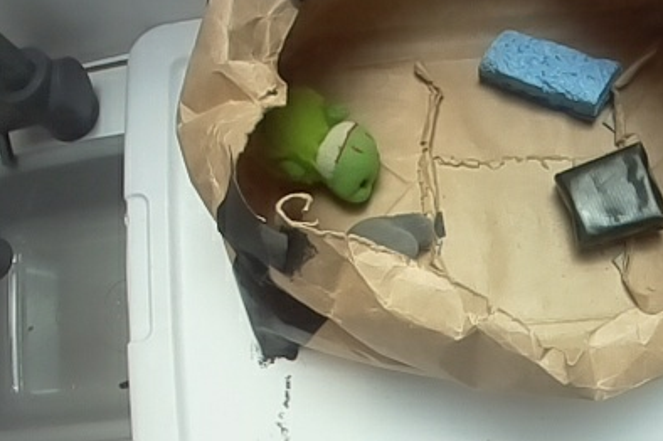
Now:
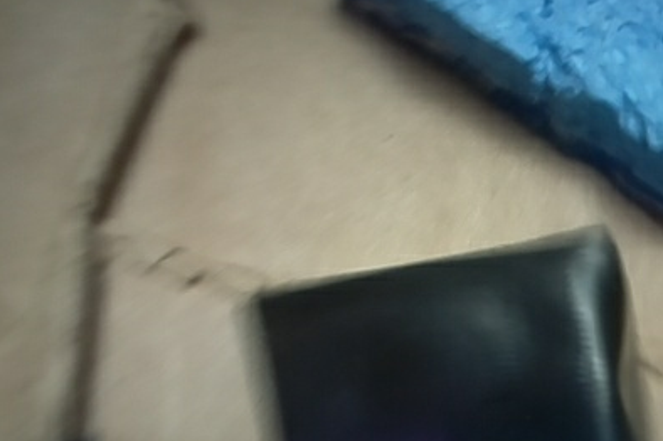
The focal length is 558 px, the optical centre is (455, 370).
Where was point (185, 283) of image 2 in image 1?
[457, 166]
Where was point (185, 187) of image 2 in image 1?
[450, 140]
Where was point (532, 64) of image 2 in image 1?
[542, 88]
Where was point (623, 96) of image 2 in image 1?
[566, 90]
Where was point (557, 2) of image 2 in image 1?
[545, 71]
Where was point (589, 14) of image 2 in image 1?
[553, 72]
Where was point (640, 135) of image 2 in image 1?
[572, 98]
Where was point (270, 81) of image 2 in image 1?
[466, 107]
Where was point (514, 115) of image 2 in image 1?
[537, 102]
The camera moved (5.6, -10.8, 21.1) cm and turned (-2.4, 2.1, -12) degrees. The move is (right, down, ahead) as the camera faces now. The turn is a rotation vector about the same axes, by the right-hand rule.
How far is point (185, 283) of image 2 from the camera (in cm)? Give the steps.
Same point in image 1: (457, 166)
Lens distortion: small
Without the rotation = (457, 166) rotated by (2.4, -2.1, 12) degrees = (482, 142)
Parallax in x = 482 - 185 = 297 px
Pixels from centre = 482 - 455 = 27 px
Depth = (focal length · move right - pixels from centre · move ahead) / parallax = (558 · 5.6 - 27 · 21.1) / 297 = (3124.8 - 569.7) / 297 = 2555.1 / 297 = 8.6 cm
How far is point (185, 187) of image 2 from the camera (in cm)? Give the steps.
Same point in image 1: (450, 140)
Lens distortion: too large to triangulate
Estimated depth ≈ 8.5 cm
